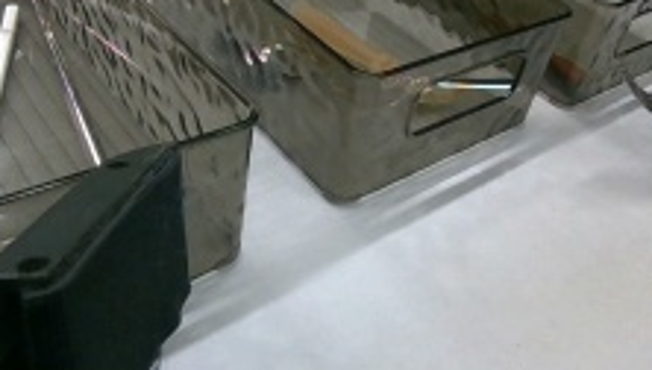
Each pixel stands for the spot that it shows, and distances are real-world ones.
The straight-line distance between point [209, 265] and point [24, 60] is 18.1cm.
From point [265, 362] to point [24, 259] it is 18.5cm.
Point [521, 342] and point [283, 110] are 15.3cm apart.
